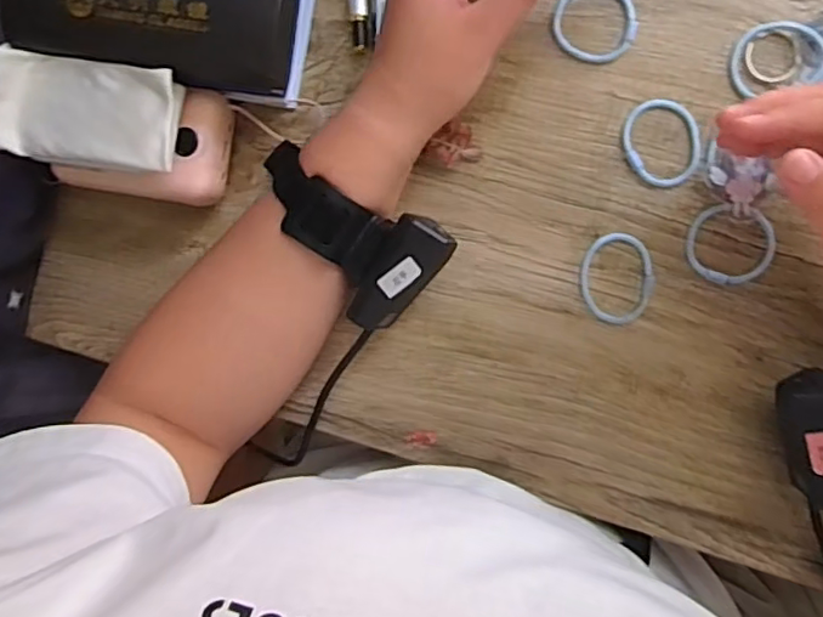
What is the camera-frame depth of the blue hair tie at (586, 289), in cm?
41.2
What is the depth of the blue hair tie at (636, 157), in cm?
40.5
